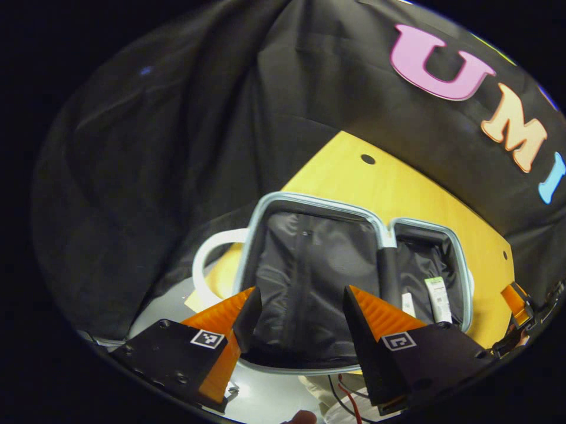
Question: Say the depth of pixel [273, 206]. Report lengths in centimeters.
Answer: 30.6

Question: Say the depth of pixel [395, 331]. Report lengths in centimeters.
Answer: 6.4

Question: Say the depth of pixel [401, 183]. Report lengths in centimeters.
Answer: 51.0

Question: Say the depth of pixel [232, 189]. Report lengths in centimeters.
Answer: 87.8

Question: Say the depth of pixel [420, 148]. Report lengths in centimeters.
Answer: 50.1

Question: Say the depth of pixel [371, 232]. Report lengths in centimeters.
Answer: 30.1

